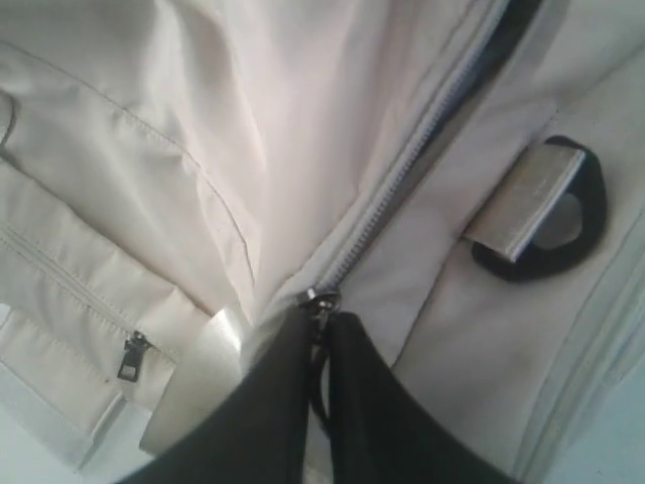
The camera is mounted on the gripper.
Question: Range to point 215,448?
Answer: 2.6 inches from the camera.

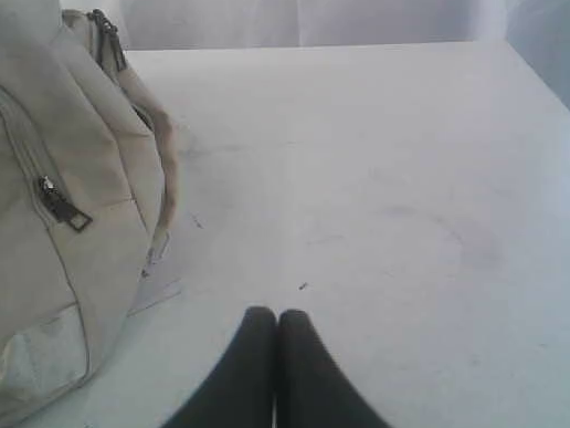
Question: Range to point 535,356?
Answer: 12.0 inches from the camera.

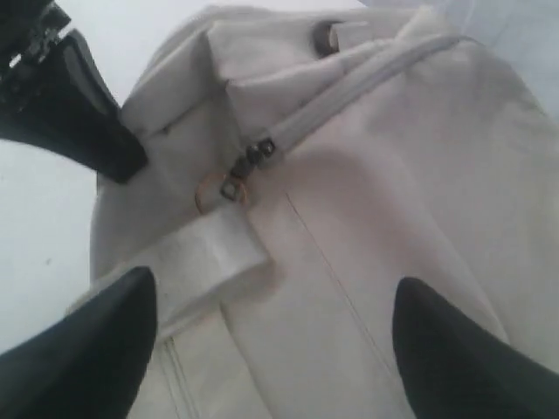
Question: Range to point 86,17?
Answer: 21.5 inches from the camera.

